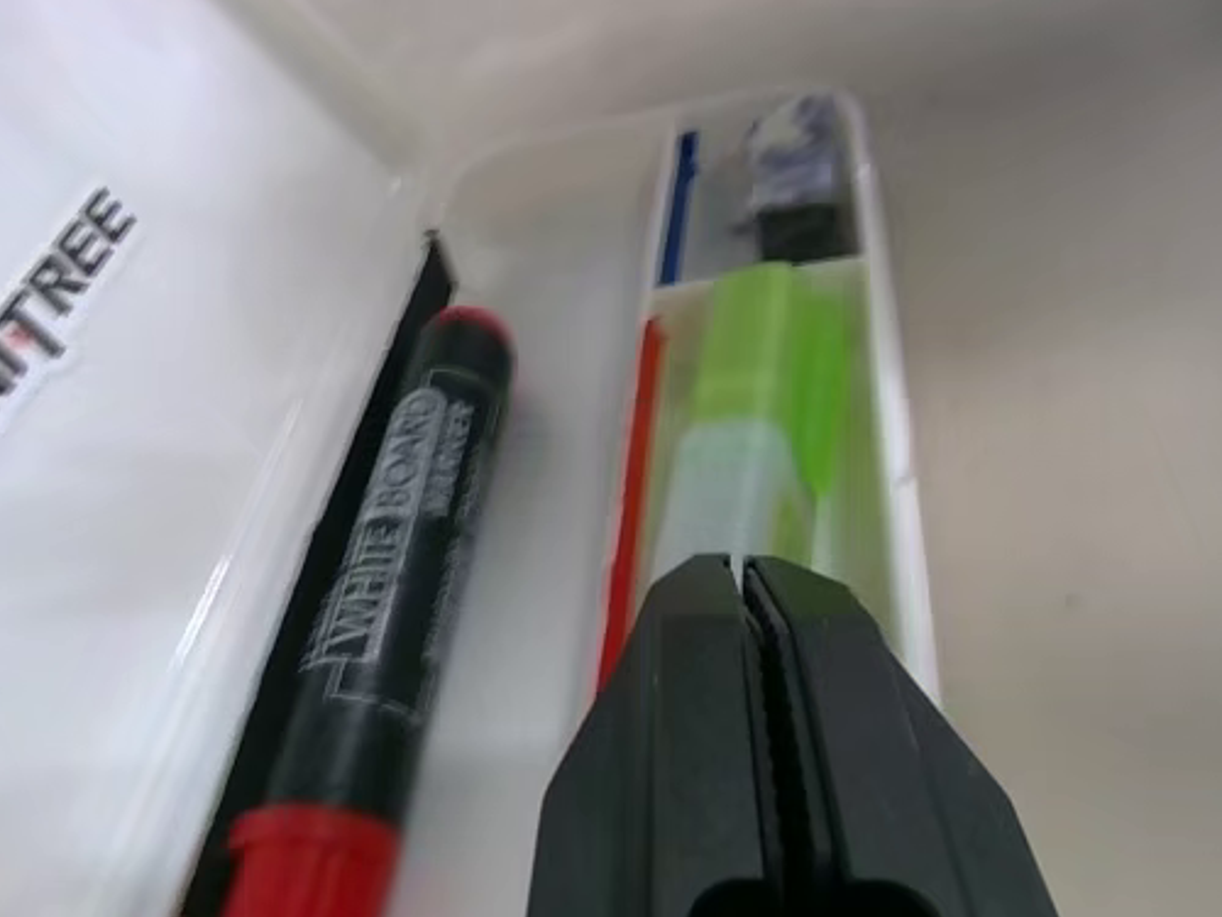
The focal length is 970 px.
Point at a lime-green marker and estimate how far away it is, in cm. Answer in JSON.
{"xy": [753, 465], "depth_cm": 12.4}
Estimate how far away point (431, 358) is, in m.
0.156
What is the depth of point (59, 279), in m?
0.137
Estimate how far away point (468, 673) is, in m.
0.140
